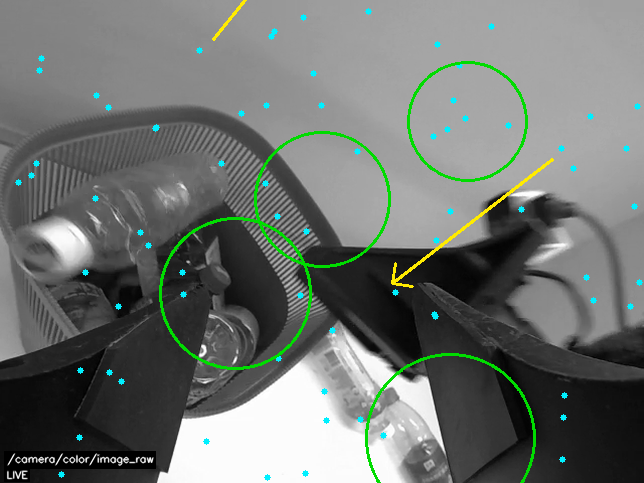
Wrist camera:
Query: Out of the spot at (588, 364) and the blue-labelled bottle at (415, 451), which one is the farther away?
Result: In terms of distance to the camera, between the spot at (588, 364) and the blue-labelled bottle at (415, 451) the larger belongs to the blue-labelled bottle at (415, 451).
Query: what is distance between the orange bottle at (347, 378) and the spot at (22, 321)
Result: Between the orange bottle at (347, 378) and the spot at (22, 321), the distance is 444 millimeters.
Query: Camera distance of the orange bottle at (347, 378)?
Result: The camera sees the orange bottle at (347, 378) at a depth of 637 millimeters.
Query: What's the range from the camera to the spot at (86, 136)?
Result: In camera coordinates, the spot at (86, 136) has a depth of 300 millimeters.
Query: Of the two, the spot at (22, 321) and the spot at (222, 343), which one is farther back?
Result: Of the spot at (22, 321) and the spot at (222, 343), the more distant from the viewpoint is the spot at (22, 321).
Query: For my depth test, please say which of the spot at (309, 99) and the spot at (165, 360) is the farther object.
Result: Comparing how far the spot at (309, 99) and the spot at (165, 360) are from the camera, the farther is the spot at (309, 99).
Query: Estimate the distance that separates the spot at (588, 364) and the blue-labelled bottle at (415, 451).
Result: The blue-labelled bottle at (415, 451) lies at a distance from the spot at (588, 364) of about 689 millimeters.
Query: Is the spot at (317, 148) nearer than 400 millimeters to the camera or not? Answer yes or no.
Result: No
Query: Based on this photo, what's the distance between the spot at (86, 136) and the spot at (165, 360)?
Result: The straight-line distance between the spot at (86, 136) and the spot at (165, 360) is 263 millimeters.
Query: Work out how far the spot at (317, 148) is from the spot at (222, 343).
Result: The straight-line distance between the spot at (317, 148) and the spot at (222, 343) is 406 millimeters.
